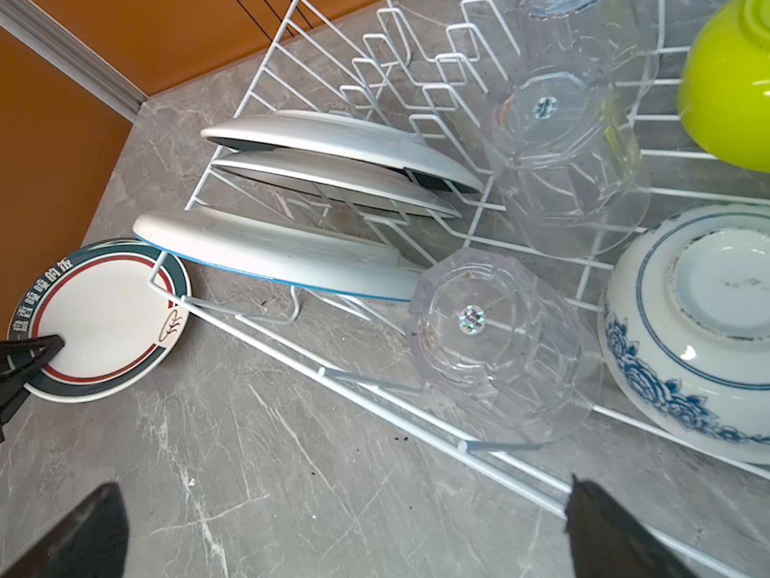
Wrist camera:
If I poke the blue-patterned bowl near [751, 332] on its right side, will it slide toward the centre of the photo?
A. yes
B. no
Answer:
A.
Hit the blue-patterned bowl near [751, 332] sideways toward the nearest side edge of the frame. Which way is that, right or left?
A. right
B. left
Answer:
A.
